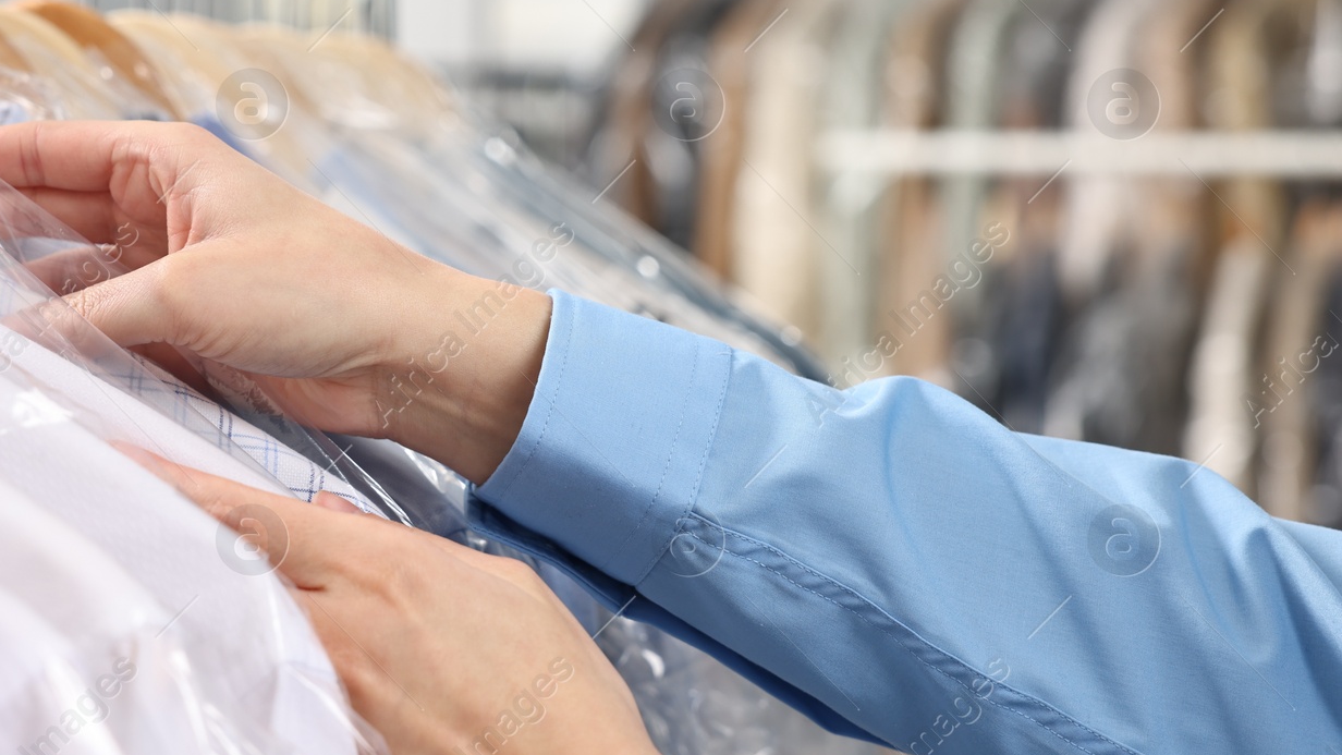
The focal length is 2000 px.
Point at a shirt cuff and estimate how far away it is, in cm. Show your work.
Position in the image: (614, 438)
Edge pixels: (589, 563), (638, 319)
Size in the image = √((638 − 589)² + (563 − 319)²) = 249 px
Physical size ≈ 9.7 cm
Depth = focal length × physical size / size in the image = 2000 × 9.7 / 249 = 77.9 cm
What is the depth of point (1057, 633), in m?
0.79
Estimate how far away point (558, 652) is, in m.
0.67
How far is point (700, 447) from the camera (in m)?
0.78
